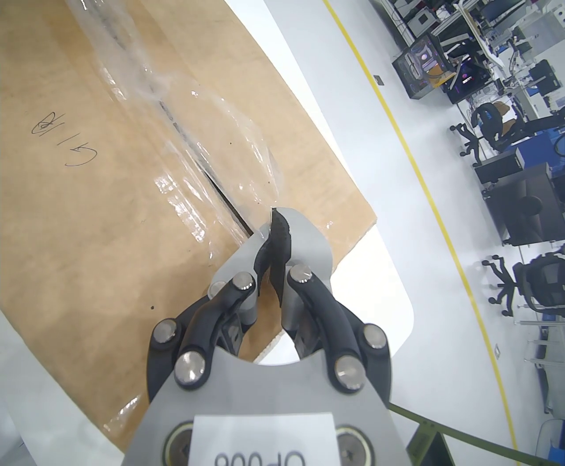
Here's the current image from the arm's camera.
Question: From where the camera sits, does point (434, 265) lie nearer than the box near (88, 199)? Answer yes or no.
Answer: no

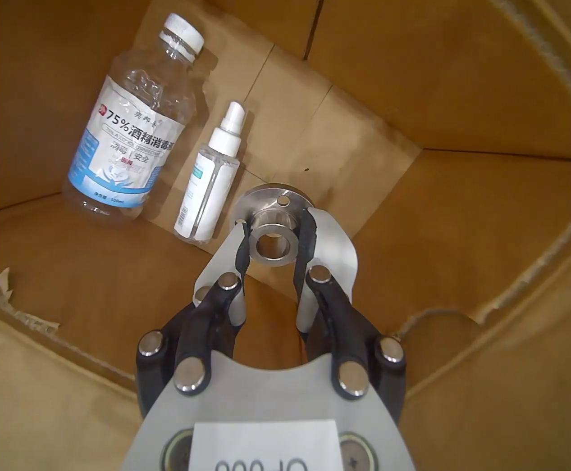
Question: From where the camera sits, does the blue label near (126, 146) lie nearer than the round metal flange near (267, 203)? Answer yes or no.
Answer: no

